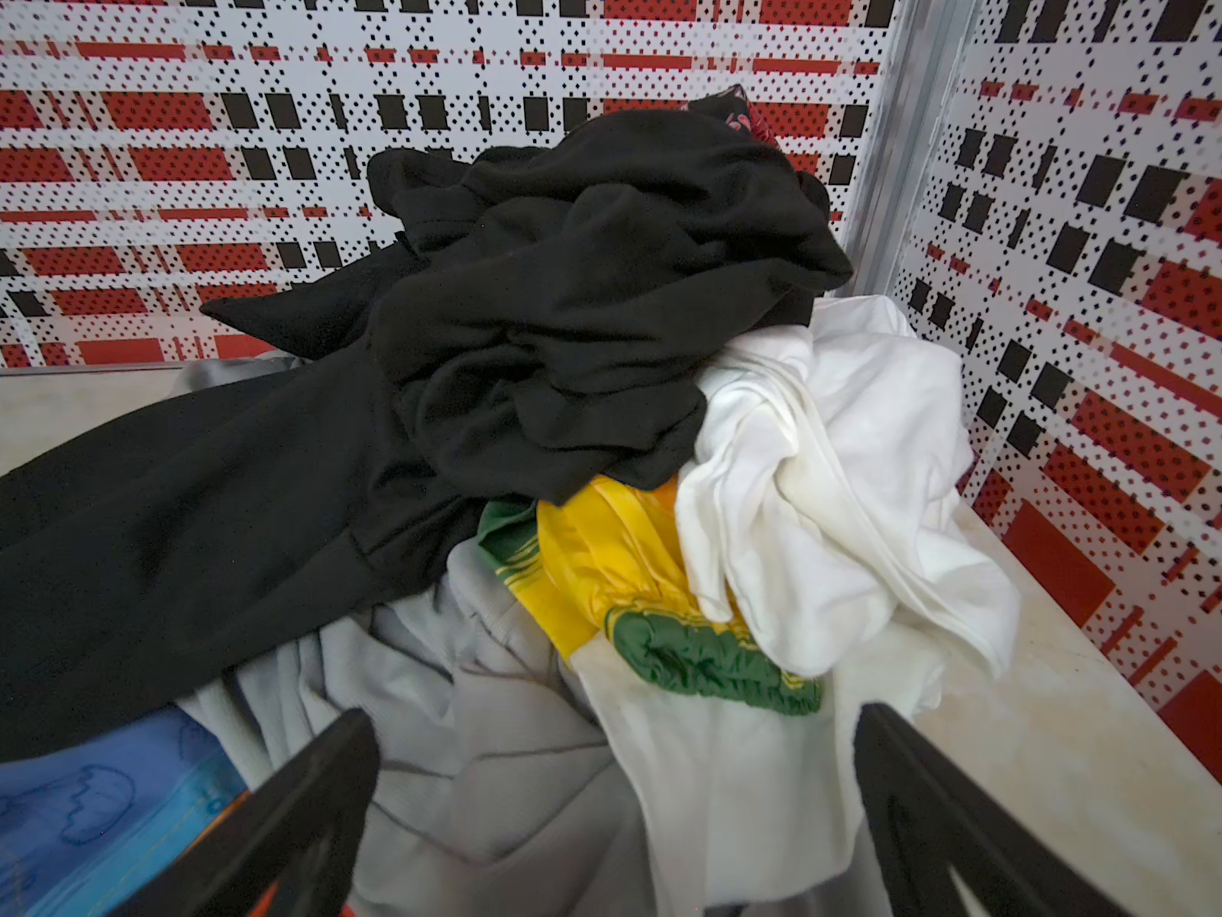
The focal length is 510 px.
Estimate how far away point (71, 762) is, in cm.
17.1
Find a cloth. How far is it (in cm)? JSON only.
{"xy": [819, 498], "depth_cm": 15.6}
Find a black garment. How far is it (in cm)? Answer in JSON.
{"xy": [273, 501], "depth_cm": 19.8}
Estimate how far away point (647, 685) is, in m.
0.151
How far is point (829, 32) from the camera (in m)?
0.381
